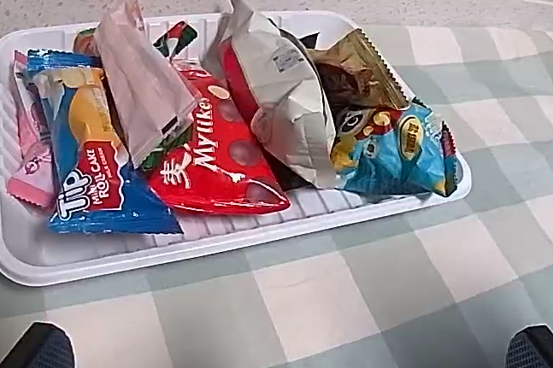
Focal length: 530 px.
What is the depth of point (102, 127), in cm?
30.5
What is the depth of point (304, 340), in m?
0.306
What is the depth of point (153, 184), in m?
0.302
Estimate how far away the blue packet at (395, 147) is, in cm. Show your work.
Actual size ≈ 5.7 cm
Edge pixels: (395, 194), (396, 110)
Apparent size = √((396 − 395)² + (194 − 110)²) = 84 px
Distance = focal length × actual size ÷ apparent size = 530 × 5.7 ÷ 84 = 36.0 cm
